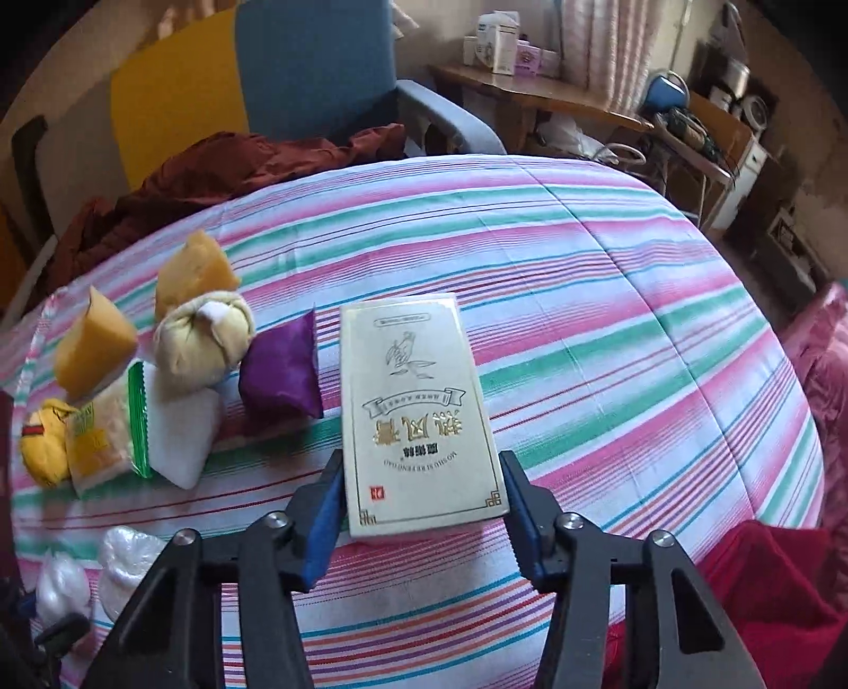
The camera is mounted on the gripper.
- Which would the camera see as farther away: the dark red garment at (225,166) or the cream box at (422,467)?
A) the cream box
B) the dark red garment
- B
- How wide should I open the fingers to get around the cream box at (422,467)?
A) 0.024 m
B) 0.049 m
- B
- What's the as-the-crow-flies distance from the cream box at (422,467) to the dark red garment at (225,166)?
A) 0.465 m
B) 1.336 m
C) 0.788 m
- A
